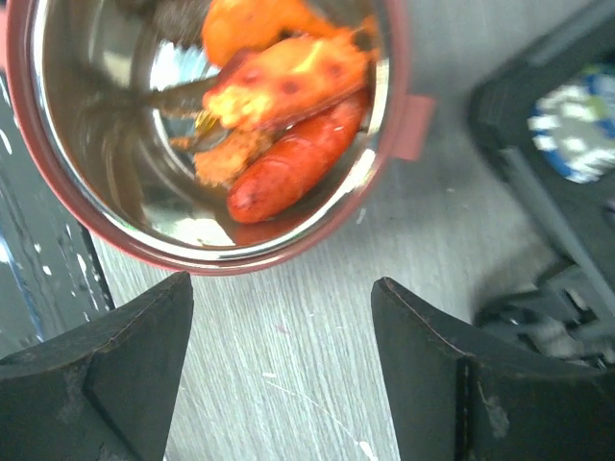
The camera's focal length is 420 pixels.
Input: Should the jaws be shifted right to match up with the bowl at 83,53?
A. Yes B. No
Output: B
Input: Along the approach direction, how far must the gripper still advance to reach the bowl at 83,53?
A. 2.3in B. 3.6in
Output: B
